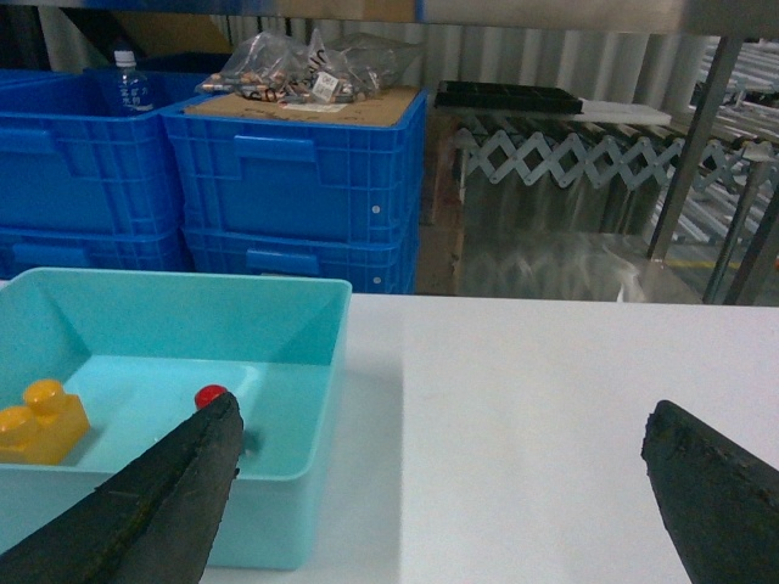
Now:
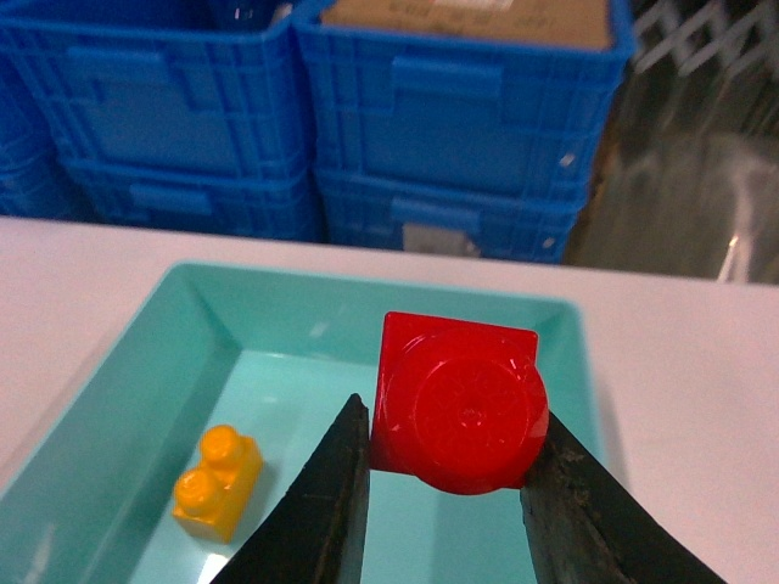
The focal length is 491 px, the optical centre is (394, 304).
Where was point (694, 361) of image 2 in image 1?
[473, 347]
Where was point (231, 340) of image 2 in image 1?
[83, 346]
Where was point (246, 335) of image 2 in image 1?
[95, 340]
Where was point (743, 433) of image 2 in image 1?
[499, 388]
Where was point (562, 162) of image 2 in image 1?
[372, 211]
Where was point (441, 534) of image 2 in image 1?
hidden
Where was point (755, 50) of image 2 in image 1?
[575, 167]
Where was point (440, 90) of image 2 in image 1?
[271, 157]
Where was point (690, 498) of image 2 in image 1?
[449, 429]
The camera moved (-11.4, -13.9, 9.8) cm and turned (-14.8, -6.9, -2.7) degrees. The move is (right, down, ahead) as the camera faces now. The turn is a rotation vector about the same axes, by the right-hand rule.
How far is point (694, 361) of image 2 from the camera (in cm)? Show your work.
Match in image 1: (473, 347)
Lens distortion: small
Corrected for the turn = (473, 347) rotated by (14.8, 6.9, 2.7) degrees = (537, 224)
Shift in x = 537 − 694 = -157 px
Pixels from centre = 537 − 394 = 143 px
Depth = (focal length × move right − pixels from centre × move ahead) ÷ shift = (491 × (-11.4) − 143 × 9.8) ÷ (-157) = (-5597.4 − 1401.4) ÷ (-157) = -6998.8 ÷ (-157) = 44.6 cm
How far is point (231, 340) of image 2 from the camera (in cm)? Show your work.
Match in image 1: (83, 346)
Lens distortion: small
Corrected for the turn = (83, 346) rotated by (14.8, 6.9, 2.7) degrees = (158, 207)
Shift in y = 207 − 340 = -133 px
Pixels from centre = 207 − 304 = -97 px
Depth = (focal length × move down − pixels from centre × move ahead) ÷ shift = (491 × (-13.9) − (-97) × 9.8) ÷ (-133) = (-6824.9 − (-950.6)) ÷ (-133) = -5874.3 ÷ (-133) = 44.2 cm
